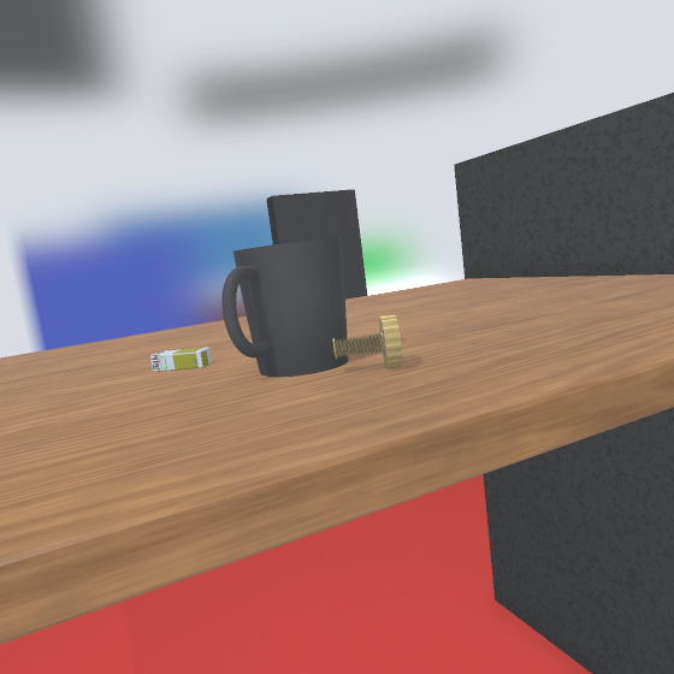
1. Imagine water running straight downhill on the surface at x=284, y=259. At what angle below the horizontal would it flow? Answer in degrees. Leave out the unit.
88
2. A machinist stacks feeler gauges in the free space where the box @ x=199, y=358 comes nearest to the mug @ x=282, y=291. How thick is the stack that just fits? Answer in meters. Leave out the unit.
0.07
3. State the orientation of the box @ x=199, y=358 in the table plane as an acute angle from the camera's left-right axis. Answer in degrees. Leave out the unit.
14
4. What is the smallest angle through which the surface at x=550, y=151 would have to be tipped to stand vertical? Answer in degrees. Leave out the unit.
0
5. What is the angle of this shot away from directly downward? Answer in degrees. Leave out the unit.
81
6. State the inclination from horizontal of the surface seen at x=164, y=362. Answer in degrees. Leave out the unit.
90
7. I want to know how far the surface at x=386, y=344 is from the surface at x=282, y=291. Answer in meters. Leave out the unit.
0.09
